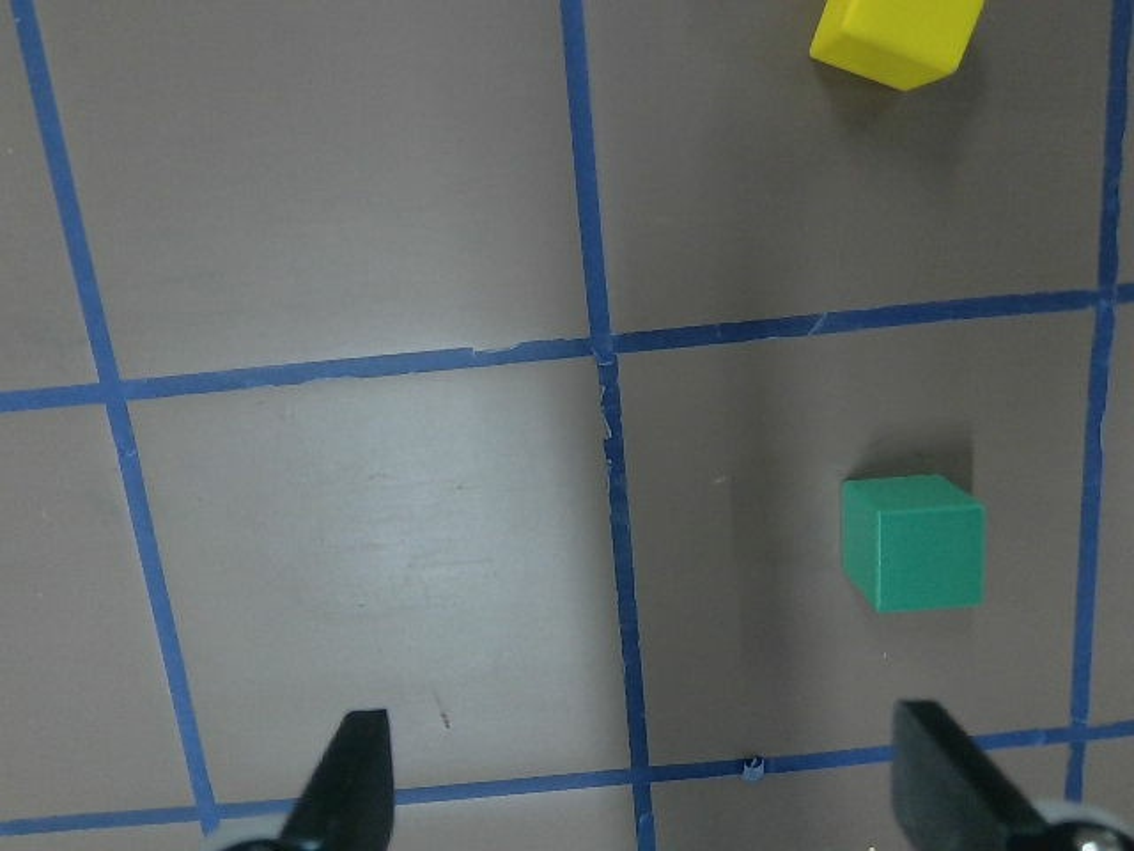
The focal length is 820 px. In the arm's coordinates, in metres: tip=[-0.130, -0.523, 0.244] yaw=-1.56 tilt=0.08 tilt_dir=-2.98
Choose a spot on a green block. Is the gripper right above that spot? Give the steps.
Green block: at (911, 527)
Where the gripper would land: (593, 447)
Gap right in the picture ≈ 0.140 m
Gap up in the picture ≈ -0.030 m
Picture right, in the arm's axes = (cos(yaw), sin(yaw)) = (cos(-1.56), sin(-1.56)) = (0.011, -1.000)
Picture up, in the arm's axes = (-sin(yaw), cos(yaw)) = (1.000, 0.011)
Move = gap right × picture right + gap up × picture up = 0.140 × (0.011, -1.000) + (-0.030) × (1.000, 0.011) = (-0.028, -0.140) m
Goal = tip + move = (-0.130, -0.523) + (-0.028, -0.140) = (-0.158, -0.663) m
Distance to move = √((-0.028)² + (-0.140)²) = 0.143 m
Lined up (within 0.02 m)? 0.143 ≥ 0.02, so no
